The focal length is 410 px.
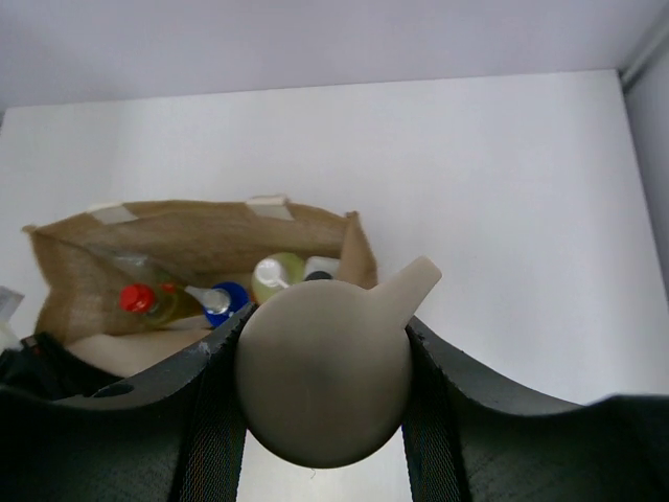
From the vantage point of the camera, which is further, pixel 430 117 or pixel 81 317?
pixel 430 117

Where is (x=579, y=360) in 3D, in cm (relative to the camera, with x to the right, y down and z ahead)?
(32.9, 14.2, 54.4)

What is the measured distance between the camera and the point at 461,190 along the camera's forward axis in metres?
0.63

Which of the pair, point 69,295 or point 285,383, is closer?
point 285,383

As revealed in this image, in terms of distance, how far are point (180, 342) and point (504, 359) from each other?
0.42 m

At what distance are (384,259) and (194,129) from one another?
40.9 cm

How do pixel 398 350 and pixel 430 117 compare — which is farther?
pixel 430 117

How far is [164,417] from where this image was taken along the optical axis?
62 millimetres

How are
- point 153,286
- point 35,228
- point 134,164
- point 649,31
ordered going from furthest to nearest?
point 134,164
point 649,31
point 153,286
point 35,228

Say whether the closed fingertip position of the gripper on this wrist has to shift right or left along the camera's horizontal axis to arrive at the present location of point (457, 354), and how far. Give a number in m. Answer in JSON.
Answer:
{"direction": "right", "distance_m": 0.033}

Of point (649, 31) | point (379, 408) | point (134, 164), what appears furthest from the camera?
point (134, 164)

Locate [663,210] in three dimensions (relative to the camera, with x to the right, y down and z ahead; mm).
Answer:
(474, -63, 583)

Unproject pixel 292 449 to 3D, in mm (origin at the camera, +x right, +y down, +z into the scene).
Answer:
(-10, 48, 101)

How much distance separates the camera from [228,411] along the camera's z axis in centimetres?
10.1

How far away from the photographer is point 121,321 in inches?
18.17

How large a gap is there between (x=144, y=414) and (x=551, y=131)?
2.390 ft

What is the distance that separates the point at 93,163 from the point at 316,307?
77.0 cm

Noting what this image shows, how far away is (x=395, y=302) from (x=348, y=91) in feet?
2.20

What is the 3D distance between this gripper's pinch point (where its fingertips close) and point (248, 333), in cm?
4.5

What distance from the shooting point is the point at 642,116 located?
24.61 inches

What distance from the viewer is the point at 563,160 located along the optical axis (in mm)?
628

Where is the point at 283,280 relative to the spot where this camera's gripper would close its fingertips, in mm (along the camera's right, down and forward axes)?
(-53, 9, 308)

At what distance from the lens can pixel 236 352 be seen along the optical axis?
0.355 ft

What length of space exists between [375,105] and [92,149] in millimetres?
513

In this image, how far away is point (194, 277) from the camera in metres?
0.57

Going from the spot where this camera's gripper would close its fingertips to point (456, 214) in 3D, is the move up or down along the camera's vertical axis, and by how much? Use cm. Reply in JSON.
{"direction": "up", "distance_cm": 8.0}

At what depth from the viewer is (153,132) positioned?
72.9cm
